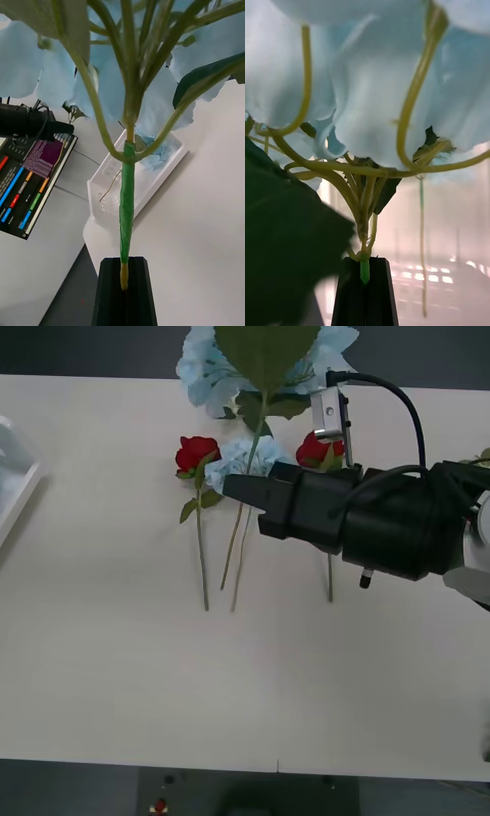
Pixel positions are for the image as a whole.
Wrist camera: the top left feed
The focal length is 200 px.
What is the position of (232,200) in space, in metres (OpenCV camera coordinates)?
(0.223, 0.074, 0.396)

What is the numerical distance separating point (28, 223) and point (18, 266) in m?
0.945

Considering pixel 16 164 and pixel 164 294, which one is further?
pixel 16 164

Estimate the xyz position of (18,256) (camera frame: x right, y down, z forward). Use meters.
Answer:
(-1.145, 1.053, 2.247)

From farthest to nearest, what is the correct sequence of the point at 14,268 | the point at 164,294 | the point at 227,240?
the point at 14,268
the point at 164,294
the point at 227,240

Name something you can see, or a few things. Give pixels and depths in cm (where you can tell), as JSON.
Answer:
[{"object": "monitor", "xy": [30, 188], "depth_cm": 179.2}, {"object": "green stem", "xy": [127, 204]}]

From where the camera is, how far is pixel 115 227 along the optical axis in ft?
2.026

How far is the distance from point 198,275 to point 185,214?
5.31 inches

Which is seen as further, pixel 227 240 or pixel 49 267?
pixel 49 267

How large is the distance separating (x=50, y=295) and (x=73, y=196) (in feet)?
4.424

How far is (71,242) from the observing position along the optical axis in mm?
2500

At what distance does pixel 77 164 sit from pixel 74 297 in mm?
1491

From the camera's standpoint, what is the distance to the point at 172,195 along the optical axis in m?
0.548

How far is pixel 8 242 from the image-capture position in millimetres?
2169

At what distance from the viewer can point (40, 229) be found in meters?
2.295

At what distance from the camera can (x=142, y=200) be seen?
58.9 cm

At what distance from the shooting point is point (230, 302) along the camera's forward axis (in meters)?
0.316

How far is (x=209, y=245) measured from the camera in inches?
15.36
